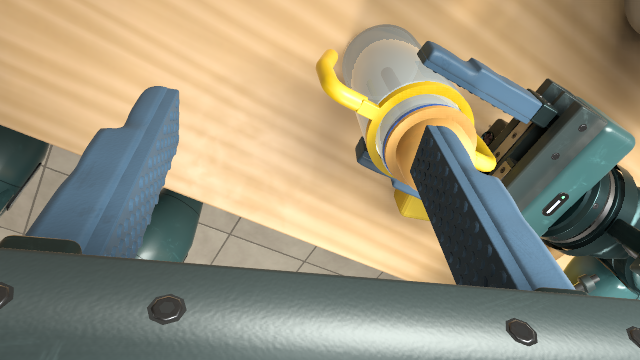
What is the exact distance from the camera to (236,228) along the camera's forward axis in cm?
156.1

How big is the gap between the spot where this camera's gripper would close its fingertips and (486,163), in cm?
15.2

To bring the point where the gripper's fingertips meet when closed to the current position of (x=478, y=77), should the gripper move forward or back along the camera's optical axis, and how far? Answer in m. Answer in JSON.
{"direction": "forward", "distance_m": 0.094}

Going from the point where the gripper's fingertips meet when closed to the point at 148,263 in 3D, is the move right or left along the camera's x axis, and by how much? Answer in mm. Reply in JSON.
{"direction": "left", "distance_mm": 19}

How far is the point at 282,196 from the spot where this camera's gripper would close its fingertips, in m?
0.254

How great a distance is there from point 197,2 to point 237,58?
46 mm

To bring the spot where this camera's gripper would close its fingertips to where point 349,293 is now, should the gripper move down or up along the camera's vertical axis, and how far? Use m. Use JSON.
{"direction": "down", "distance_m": 0.033}

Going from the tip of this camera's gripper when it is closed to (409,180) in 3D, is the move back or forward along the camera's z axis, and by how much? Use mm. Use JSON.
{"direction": "forward", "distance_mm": 68}

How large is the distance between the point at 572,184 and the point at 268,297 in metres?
0.261

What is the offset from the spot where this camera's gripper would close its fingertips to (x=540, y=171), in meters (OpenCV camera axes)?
(0.136, 0.011, 0.113)

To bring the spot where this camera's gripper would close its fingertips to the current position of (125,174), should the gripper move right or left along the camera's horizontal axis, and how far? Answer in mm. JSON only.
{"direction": "left", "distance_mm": 38}

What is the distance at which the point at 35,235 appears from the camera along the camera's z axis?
80 millimetres

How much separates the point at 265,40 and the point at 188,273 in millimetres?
283

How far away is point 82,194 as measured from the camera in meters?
0.091

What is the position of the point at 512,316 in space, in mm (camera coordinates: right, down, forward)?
(29, 21, 68)

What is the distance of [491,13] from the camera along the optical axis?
0.324m

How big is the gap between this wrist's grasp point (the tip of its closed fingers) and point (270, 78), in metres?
0.198

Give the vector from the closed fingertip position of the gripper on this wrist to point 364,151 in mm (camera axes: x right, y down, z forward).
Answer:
(33, -1, 120)

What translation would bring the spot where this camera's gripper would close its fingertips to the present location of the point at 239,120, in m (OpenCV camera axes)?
(-0.058, -0.031, 0.204)

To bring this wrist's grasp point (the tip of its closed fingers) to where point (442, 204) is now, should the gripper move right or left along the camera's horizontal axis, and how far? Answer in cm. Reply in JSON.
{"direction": "right", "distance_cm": 4.2}
